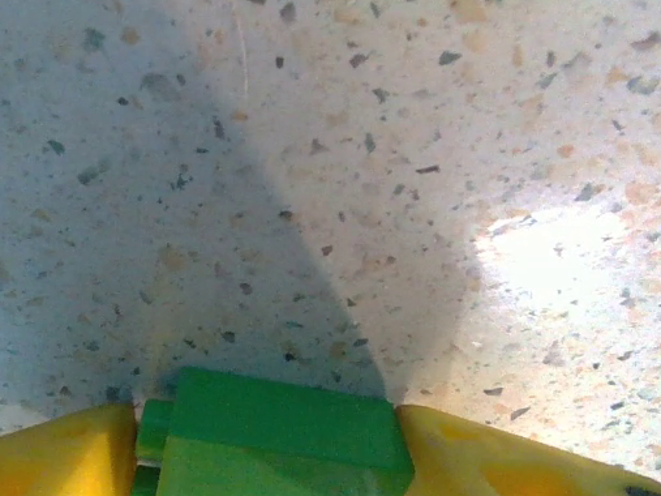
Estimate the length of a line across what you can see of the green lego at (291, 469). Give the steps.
True span ≈ 3.8 cm
Edge pixels: (161, 463), (411, 475)
Span in pixels = √((411 − 161)² + (475 − 463)²) = 250 px
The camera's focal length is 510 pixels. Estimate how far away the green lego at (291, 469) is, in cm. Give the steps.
Depth = focal length × true span / span in pixels = 510 × 3.8 / 250 = 7.8 cm
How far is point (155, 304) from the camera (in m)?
0.082
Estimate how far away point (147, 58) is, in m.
0.066
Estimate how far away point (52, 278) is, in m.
0.080
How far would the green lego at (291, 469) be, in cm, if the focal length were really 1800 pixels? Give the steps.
Depth = focal length × true span / span in pixels = 1800 × 3.8 / 250 = 27.4 cm
